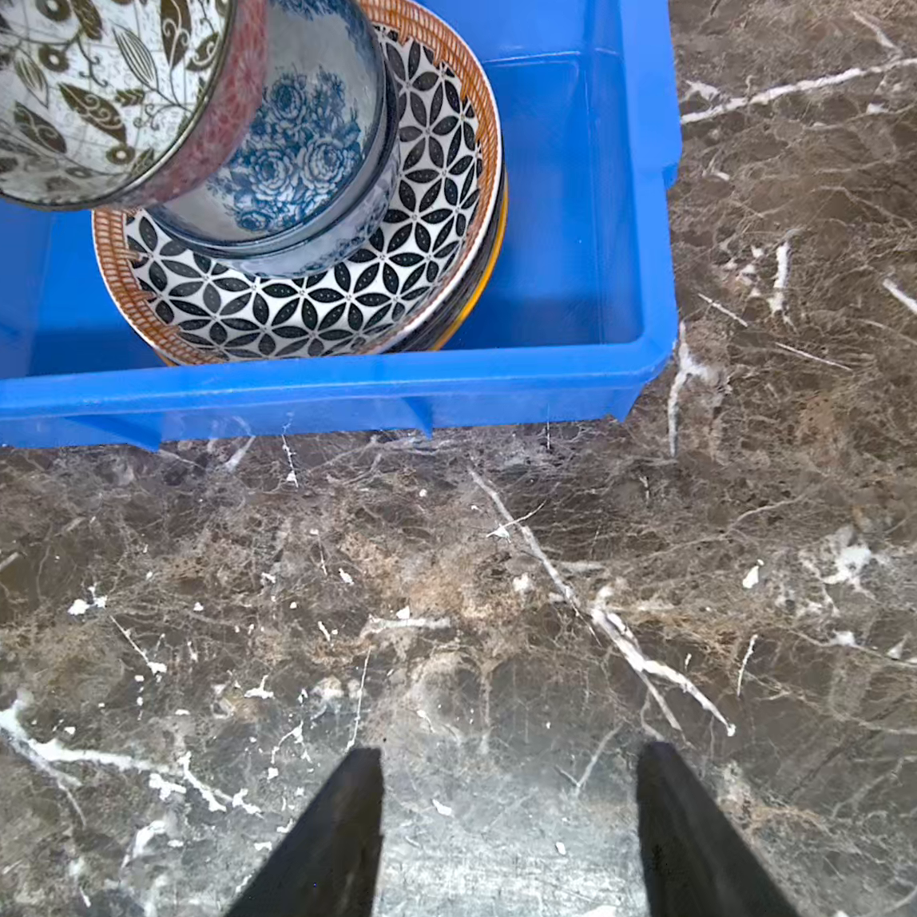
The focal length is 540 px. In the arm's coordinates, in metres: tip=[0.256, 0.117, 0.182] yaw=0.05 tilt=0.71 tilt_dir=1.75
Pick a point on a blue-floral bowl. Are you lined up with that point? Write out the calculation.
Blue-floral bowl: at (300, 171)
Spot straight below the gripper: (543, 667)
Offset right in the picture ≈ -0.110 m
Offset up in the picture ≈ 0.219 m
Picture right, in the arm's axes = (cos(yaw), sin(yaw)) = (cos(0.05), sin(0.05)) = (0.999, 0.050)
Picture up, in the arm's axes = (-sin(yaw), cos(yaw)) = (-0.050, 0.999)
Move = offset right × picture right + offset up × picture up = -0.110 × (0.999, 0.050) + 0.219 × (-0.050, 0.999) = (-0.121, 0.213) m
New position = tip + move = (0.256, 0.117) + (-0.121, 0.213) = (0.135, 0.330) m
Distance to move = √((-0.121)² + 0.213²) = 0.245 m
Lined up (within 0.02 m)? 0.245 ≥ 0.02, so no
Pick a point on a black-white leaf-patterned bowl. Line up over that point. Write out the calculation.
Black-white leaf-patterned bowl: at (210, 315)
Spot straight below the gripper: (543, 667)
Offset right in the picture ≈ -0.163 m
Offset up in the picture ≈ 0.161 m
Picture right, in the arm's axes = (cos(yaw), sin(yaw)) = (cos(0.05), sin(0.05)) = (0.999, 0.050)
Picture up, in the arm's axes = (-sin(yaw), cos(yaw)) = (-0.050, 0.999)
Move = offset right × picture right + offset up × picture up = -0.163 × (0.999, 0.050) + 0.161 × (-0.050, 0.999) = (-0.171, 0.153) m
New position = tip + move = (0.256, 0.117) + (-0.171, 0.153) = (0.085, 0.270) m
Distance to move = √((-0.171)² + 0.153²) = 0.229 m
Lined up before moving (within 0.02 m)? 0.229 ≥ 0.02, so no
